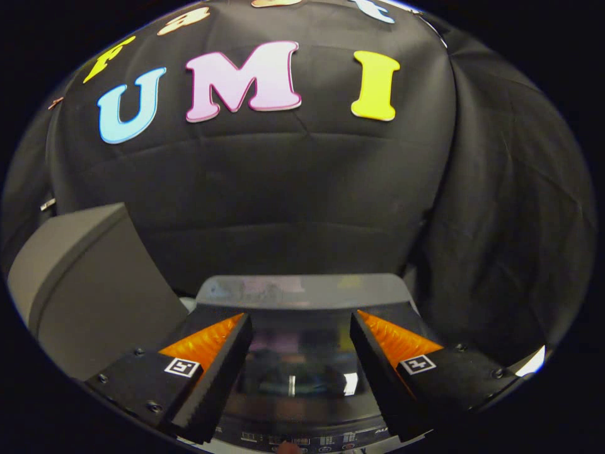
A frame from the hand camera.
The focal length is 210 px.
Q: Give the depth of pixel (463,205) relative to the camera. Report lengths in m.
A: Estimated at 0.532 metres.
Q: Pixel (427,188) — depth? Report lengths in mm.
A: Estimated at 531 millimetres.
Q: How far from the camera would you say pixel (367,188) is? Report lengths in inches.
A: I'd estimate 20.7 inches.
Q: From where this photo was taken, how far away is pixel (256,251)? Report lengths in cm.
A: Pixel (256,251) sits about 62.3 centimetres away.
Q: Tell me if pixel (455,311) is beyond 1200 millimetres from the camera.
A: no
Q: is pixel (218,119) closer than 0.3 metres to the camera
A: no
